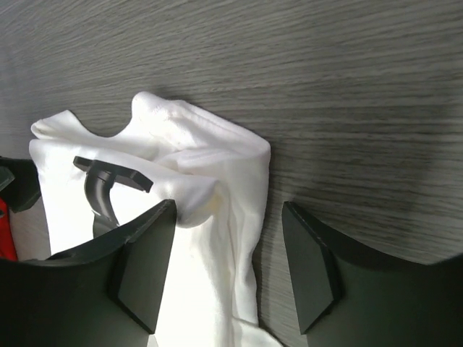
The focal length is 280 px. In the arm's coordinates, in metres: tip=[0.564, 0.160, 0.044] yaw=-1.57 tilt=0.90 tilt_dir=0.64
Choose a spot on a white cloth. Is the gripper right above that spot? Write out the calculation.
White cloth: at (205, 163)
Where the gripper would land: (229, 206)
Offset right in the picture ≈ -0.015 m
Offset up in the picture ≈ 0.022 m
Picture right, in the arm's axes = (cos(yaw), sin(yaw)) = (cos(-1.57), sin(-1.57)) = (0.001, -1.000)
Picture up, in the arm's axes = (-sin(yaw), cos(yaw)) = (1.000, 0.001)
Move = offset right · picture right + offset up · picture up = -0.015 · (0.001, -1.000) + 0.022 · (1.000, 0.001) = (0.022, 0.015) m
Target = tip + move = (0.564, 0.160) + (0.022, 0.015) = (0.586, 0.175) m
Length of the move = √(0.022² + 0.015²) = 0.027 m
Lined up (within 0.02 m)? 0.027 ≥ 0.02, so no
